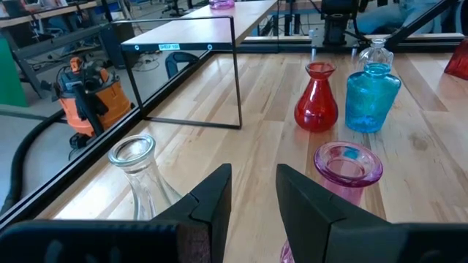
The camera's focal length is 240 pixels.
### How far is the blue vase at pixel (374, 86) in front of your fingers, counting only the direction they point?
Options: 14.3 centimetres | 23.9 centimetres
23.9 centimetres

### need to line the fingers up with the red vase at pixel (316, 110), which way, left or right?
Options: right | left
right

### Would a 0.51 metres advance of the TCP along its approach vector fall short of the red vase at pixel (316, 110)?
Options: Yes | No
No

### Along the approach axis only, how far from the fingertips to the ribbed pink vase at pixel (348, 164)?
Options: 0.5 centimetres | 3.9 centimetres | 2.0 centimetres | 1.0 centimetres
2.0 centimetres

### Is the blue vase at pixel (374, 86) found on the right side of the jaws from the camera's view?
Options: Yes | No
Yes

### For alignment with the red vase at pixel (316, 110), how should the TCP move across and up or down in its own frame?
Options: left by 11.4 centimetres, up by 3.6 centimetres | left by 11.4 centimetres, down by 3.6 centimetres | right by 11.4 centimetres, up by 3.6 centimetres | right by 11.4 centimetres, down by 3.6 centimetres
right by 11.4 centimetres, down by 3.6 centimetres

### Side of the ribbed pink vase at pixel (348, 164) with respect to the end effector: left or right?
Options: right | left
right

